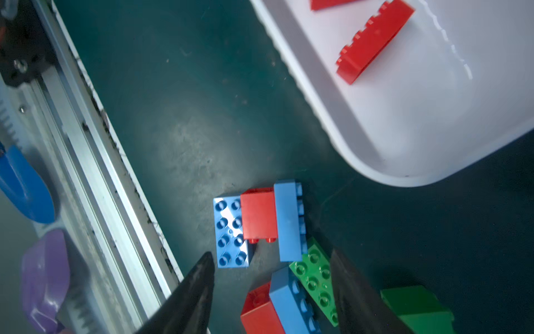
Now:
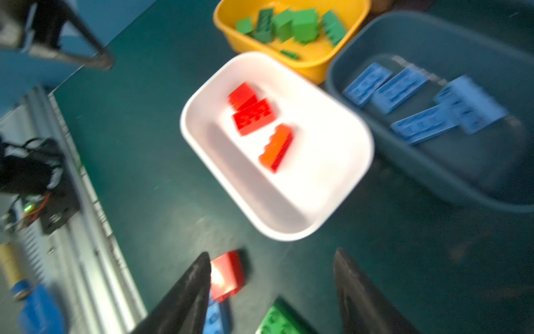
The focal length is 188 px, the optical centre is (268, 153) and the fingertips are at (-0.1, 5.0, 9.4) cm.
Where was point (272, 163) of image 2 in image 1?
[364, 65]
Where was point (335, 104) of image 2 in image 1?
out of view
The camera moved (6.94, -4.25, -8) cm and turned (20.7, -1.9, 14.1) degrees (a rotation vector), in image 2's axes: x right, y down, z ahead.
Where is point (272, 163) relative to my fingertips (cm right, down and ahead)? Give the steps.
Match in image 1: (364, 65)
Lens distortion: small
Without the rotation = (364, 65) rotated by (-20.7, 1.9, -14.1) degrees = (347, 119)
Parallax in x = 347 − 272 = 75 px
Pixels from centre = 347 − 268 = 79 px
Depth = (focal length × move right − pixels from centre × move ahead) ÷ parallax = (188 × 6.94 − 79 × (-8)) ÷ 75 = (1304.72 − (-632)) ÷ 75 = 1936.72 ÷ 75 = 25.8 cm
Right of the camera = (x − centre x) × depth ÷ focal length = (272 − 268) × 25.8 ÷ 188 = 0.5 cm
Down from the camera = (y − centre y) × depth ÷ focal length = (163 − 153) × 25.8 ÷ 188 = 1.4 cm
Offset = (right, down, depth) − fingertips = (0.5, 1.4, 25.8) − (-0.1, 5.0, 9.4) = (0.6, -3.6, 16.4) cm
Between the fingers? no
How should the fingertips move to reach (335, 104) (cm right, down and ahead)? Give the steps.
Match in image 1: out of view, so can't triangulate
Depth ≈ 23.1 cm
Right of the camera ≈ 8.3 cm
Down from the camera ≈ -5.6 cm
Offset = (right, down, depth) − fingertips = (8.3, -5.6, 23.1) − (-0.1, 5.0, 9.4) = (8.4, -10.6, 13.7) cm
Between the fingers? no
